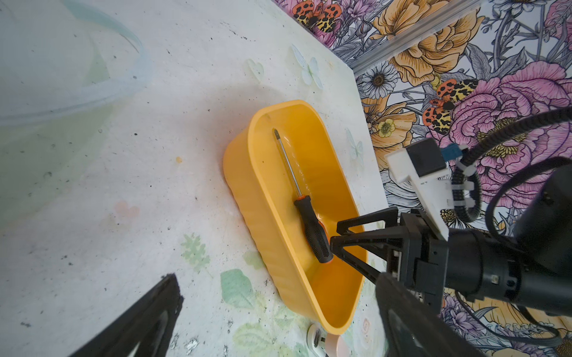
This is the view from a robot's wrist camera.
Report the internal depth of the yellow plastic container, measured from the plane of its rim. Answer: 6.7 centimeters.
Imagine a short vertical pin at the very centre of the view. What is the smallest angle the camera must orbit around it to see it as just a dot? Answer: 51 degrees.
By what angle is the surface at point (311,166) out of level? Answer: 84 degrees.
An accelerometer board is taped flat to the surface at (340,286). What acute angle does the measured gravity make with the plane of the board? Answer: 6 degrees.
